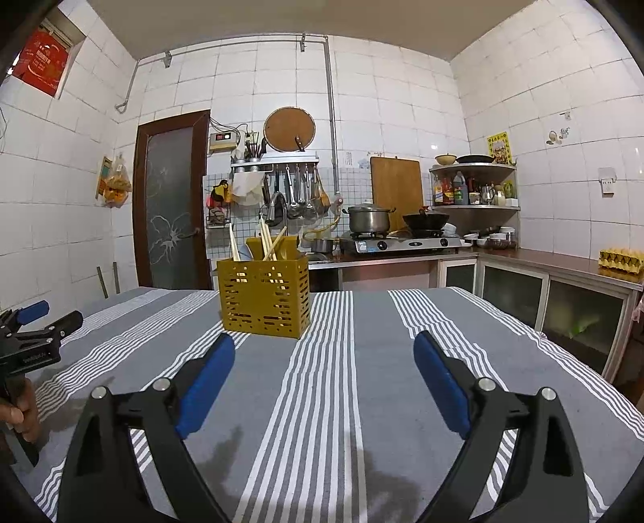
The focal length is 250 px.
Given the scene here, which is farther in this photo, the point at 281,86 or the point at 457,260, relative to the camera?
the point at 281,86

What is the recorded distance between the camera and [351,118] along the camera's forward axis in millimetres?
1625

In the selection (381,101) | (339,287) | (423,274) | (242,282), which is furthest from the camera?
(381,101)

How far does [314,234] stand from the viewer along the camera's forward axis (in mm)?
1633

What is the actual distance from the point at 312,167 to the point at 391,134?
71.6 centimetres

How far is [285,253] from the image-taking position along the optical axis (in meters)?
0.451

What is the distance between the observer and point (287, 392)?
0.245 meters

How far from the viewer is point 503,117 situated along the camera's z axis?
1329 millimetres

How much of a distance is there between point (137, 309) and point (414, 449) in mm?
629

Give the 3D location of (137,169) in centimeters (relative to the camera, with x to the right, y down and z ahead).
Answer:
(-140.5, -72.0, 139.7)

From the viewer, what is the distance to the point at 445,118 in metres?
1.758

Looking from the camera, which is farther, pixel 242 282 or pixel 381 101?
pixel 381 101

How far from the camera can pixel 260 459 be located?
0.490 ft

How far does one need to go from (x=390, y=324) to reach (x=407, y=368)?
0.466ft

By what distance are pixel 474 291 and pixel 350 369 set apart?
1.400 metres

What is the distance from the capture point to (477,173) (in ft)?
5.148

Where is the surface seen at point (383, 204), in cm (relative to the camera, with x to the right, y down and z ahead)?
(44.4, -43.0, 172.0)
